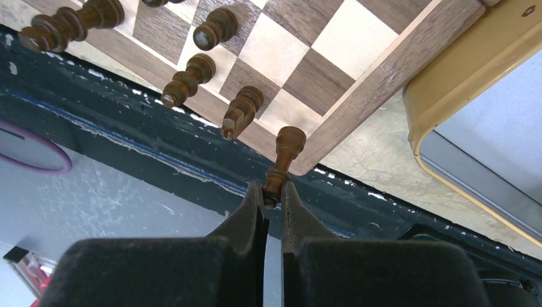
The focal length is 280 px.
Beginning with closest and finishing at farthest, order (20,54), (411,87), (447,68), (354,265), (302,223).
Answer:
1. (354,265)
2. (302,223)
3. (447,68)
4. (411,87)
5. (20,54)

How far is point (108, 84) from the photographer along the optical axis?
22.6 centimetres

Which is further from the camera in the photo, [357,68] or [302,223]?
[357,68]

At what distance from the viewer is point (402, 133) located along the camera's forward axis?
0.193 m

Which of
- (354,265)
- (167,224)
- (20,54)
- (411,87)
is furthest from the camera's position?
(167,224)

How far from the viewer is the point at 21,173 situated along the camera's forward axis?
350 mm

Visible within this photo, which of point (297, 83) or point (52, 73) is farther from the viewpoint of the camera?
point (52, 73)

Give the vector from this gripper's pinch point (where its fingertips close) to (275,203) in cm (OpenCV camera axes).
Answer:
(0.1, 0.2, -4.0)

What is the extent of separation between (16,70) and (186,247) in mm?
312

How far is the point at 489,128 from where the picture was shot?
0.559ft

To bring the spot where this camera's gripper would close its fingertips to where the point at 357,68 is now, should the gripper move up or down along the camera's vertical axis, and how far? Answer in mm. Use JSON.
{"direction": "up", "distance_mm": 63}

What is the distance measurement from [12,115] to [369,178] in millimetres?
351

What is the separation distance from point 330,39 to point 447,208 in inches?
6.89

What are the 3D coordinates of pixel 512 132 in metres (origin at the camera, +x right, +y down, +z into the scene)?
(0.145, -0.016, 0.168)

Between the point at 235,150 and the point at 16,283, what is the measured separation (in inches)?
26.56

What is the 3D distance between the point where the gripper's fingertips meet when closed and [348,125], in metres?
0.061

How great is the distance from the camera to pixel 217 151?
0.801 feet

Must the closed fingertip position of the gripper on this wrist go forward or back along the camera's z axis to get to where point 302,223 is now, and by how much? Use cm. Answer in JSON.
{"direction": "back", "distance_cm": 6.2}

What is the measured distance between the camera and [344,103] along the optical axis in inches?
6.35

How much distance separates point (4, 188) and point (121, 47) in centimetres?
37.7

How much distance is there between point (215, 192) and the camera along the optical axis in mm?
276

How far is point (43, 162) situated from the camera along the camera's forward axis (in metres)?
0.321

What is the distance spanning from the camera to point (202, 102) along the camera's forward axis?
186 millimetres

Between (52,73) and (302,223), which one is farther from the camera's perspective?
(52,73)

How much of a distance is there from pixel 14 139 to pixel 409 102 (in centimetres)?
39.7

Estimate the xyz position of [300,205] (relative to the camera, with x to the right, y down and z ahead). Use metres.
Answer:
(0.009, 0.018, 0.106)

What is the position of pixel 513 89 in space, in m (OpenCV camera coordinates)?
(0.132, -0.038, 0.153)
